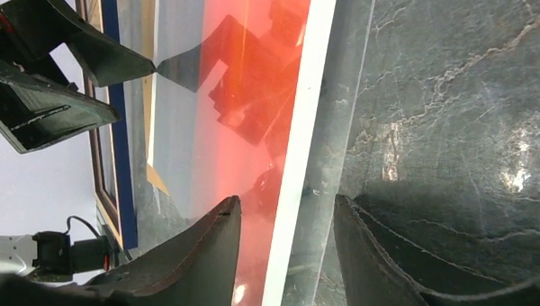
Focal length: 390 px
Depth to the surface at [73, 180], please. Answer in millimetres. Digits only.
1044
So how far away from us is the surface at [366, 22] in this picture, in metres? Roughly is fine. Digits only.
0.13
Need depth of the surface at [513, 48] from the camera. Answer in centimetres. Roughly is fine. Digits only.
9
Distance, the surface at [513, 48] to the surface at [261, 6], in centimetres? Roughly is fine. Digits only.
13
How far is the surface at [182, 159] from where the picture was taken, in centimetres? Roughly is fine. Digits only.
33
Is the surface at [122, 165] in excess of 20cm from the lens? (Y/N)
Y
